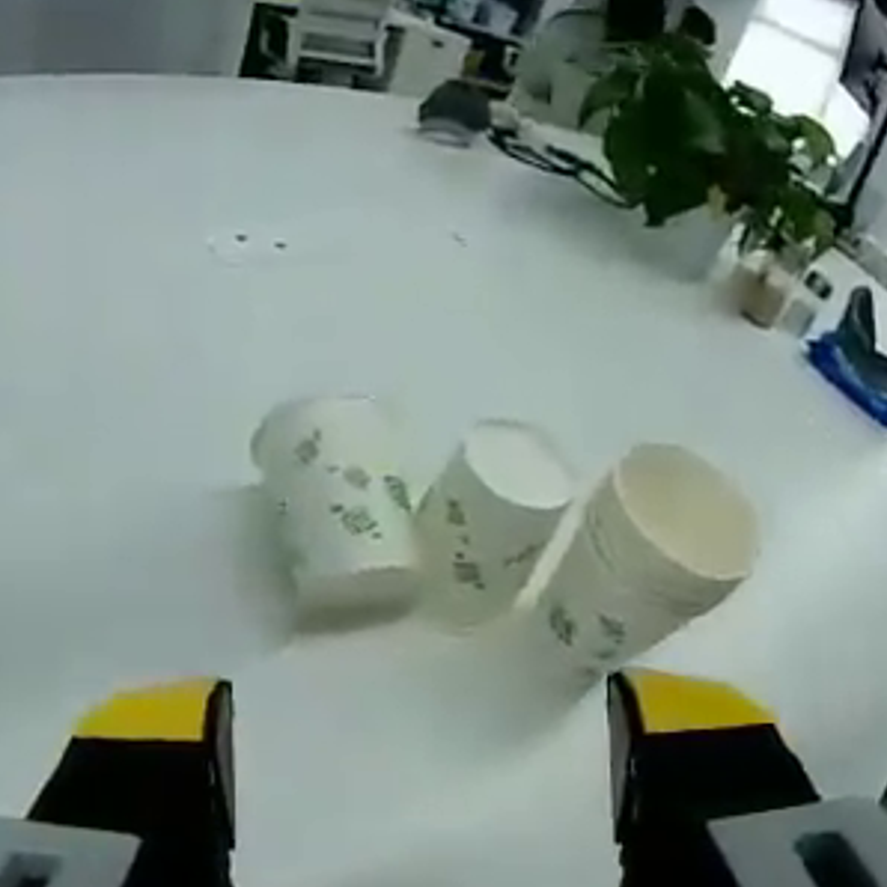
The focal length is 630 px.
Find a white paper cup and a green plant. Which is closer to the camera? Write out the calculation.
White paper cup: pixel (322, 450), depth ≈ 26.6 cm
Green plant: pixel (692, 138), depth ≈ 66.1 cm
Depths: 26.6 < 66.1
Closer to the camera: white paper cup
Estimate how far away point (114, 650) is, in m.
0.224
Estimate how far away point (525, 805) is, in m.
0.221
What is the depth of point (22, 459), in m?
0.279
